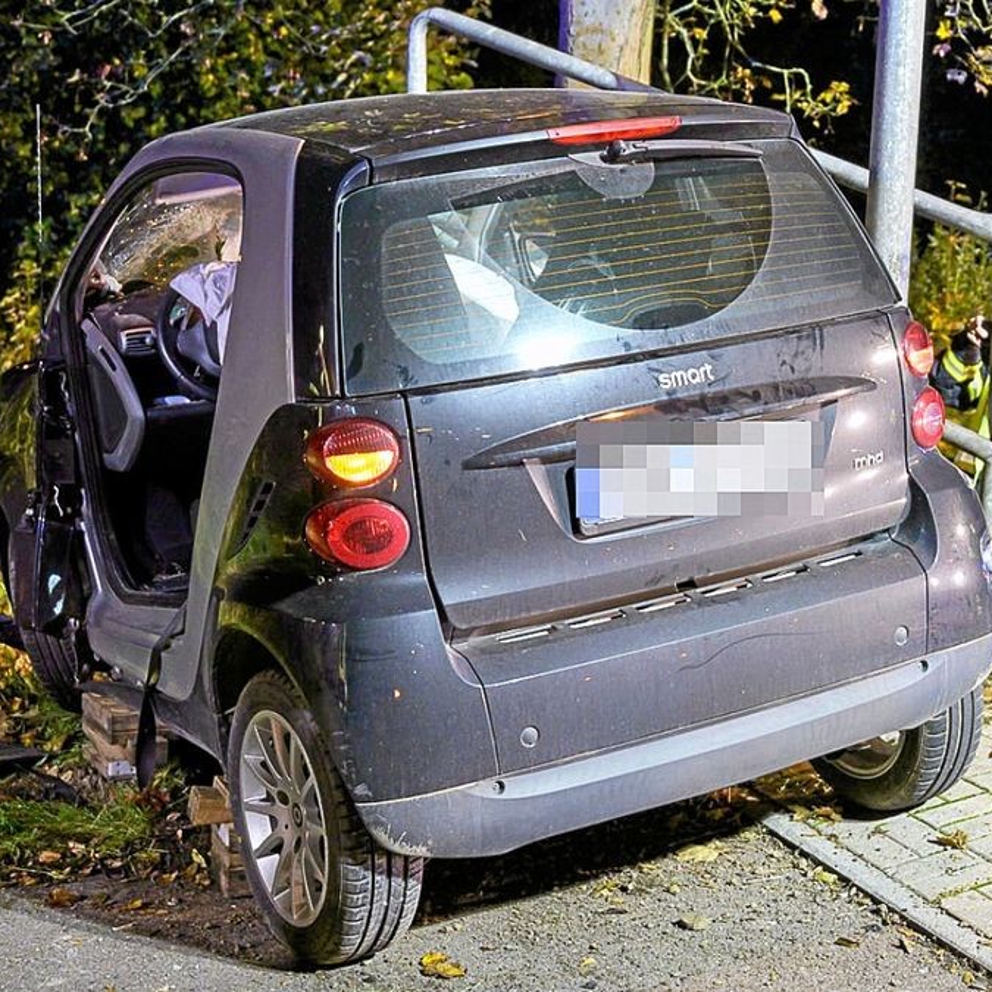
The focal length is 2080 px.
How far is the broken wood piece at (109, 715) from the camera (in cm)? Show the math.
Endpoints: (81, 715), (139, 715)
True span ~ 15.4 cm
Span in pixels = 139 - 81 = 58 px
Distance from the camera = focal length * true span / span in pixels = 2080 * 15.4 / 58 = 552.3 cm
